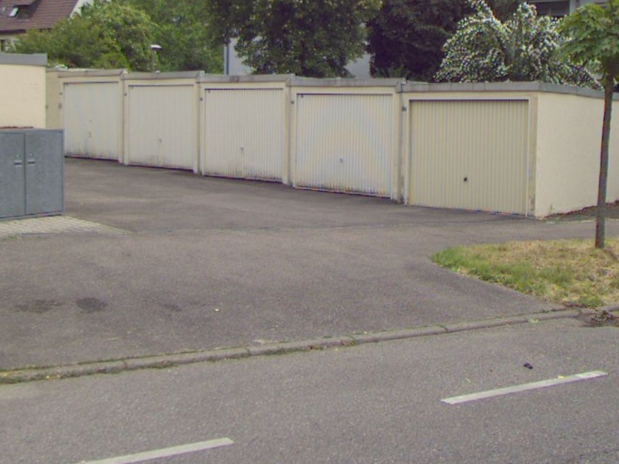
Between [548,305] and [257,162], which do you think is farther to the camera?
[257,162]

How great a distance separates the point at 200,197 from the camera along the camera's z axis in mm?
15056

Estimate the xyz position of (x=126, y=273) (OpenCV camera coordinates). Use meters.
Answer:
(-1.90, 0.41, 8.58)

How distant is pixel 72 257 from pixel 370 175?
31.2ft

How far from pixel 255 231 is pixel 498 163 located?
627cm

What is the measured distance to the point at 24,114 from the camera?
12779mm

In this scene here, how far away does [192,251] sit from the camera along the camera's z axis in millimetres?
9848

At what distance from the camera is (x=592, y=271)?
953 cm

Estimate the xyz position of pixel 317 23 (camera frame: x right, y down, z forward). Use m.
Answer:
(0.26, -6.24, 25.02)

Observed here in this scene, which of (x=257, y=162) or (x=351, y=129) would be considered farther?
(x=257, y=162)

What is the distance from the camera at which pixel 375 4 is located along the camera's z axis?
28.0m

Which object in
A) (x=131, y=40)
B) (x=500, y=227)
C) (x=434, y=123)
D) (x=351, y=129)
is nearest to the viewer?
(x=500, y=227)

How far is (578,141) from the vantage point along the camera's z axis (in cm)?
1726

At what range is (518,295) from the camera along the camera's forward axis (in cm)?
868

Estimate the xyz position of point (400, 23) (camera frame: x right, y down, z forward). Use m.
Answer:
(3.02, -6.64, 26.58)

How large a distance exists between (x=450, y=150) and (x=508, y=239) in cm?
558

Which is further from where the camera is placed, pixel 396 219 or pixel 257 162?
pixel 257 162

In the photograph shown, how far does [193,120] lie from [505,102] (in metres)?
8.46

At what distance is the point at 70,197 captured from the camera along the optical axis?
1462cm

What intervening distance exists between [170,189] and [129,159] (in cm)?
641

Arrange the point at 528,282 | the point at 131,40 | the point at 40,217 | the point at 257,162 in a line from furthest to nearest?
the point at 131,40
the point at 257,162
the point at 40,217
the point at 528,282

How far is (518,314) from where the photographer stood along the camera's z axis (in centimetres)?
813

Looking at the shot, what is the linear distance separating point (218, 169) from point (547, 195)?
8202 mm
